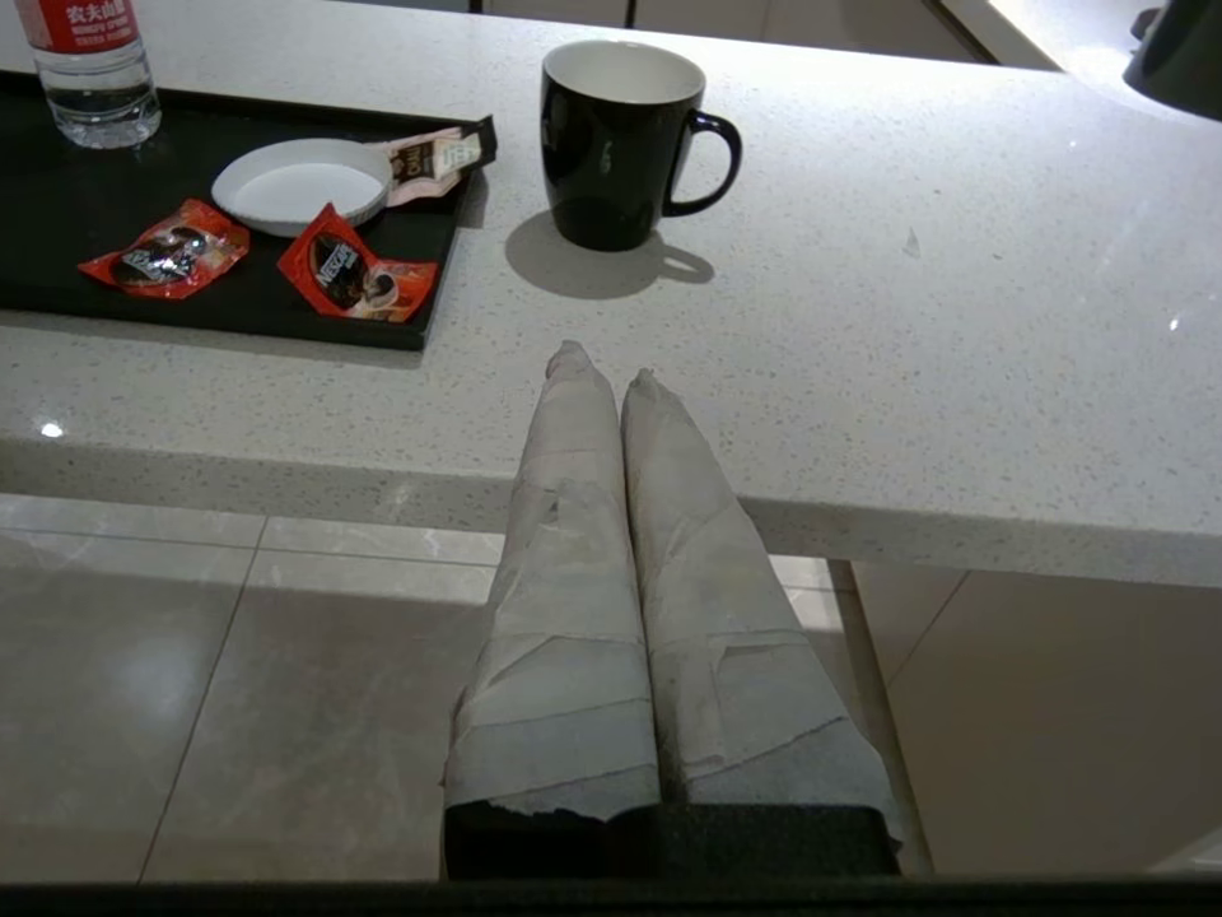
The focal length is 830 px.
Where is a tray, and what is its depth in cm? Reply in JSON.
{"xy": [54, 201], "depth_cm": 43.1}
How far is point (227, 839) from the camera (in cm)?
102.9
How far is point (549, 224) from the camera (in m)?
0.465
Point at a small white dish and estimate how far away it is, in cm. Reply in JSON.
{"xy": [292, 176], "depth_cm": 46.1}
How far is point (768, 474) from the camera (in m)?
0.362
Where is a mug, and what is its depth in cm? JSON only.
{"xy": [642, 125], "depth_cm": 40.0}
